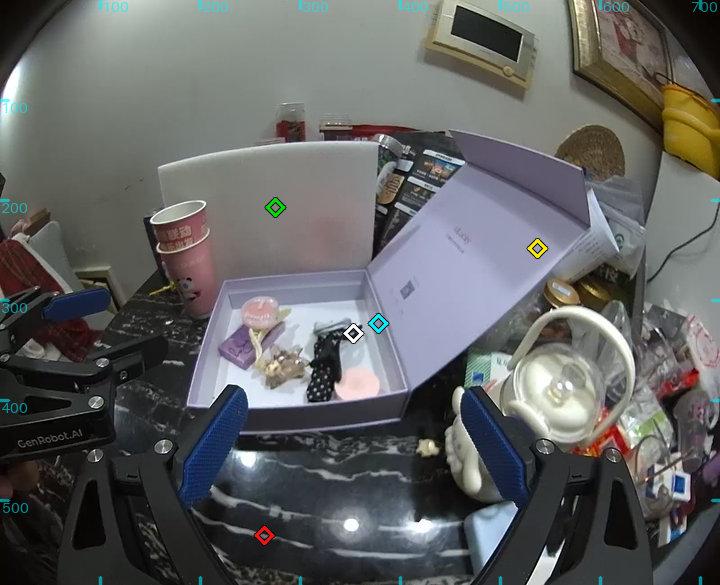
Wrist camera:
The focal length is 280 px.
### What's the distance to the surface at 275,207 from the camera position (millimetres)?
Approximately 356mm.

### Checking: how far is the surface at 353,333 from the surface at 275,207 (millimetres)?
Approximately 206mm.

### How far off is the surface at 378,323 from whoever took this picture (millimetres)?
Approximately 362mm.

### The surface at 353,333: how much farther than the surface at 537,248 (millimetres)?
Approximately 182mm.

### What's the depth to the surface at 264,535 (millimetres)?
Approximately 181mm.

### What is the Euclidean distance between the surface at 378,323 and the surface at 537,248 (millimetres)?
Approximately 219mm.

